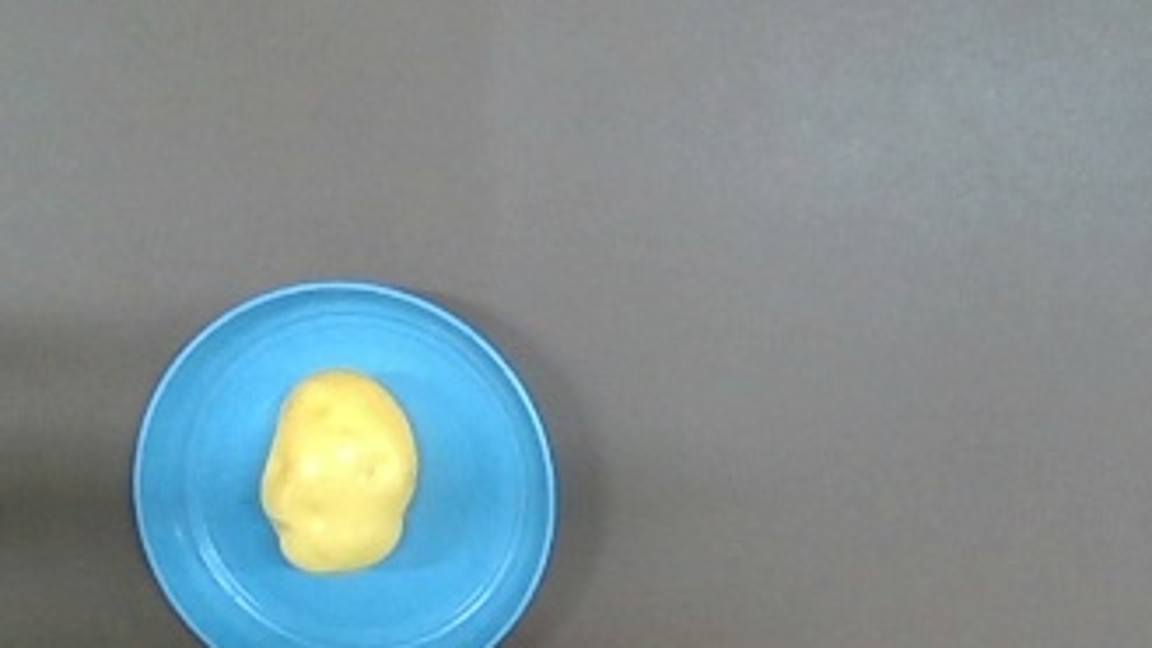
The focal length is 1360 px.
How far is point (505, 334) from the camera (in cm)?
63.7
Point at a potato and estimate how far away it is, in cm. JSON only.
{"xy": [337, 481], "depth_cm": 59.3}
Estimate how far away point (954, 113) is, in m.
0.617
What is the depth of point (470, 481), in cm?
63.7
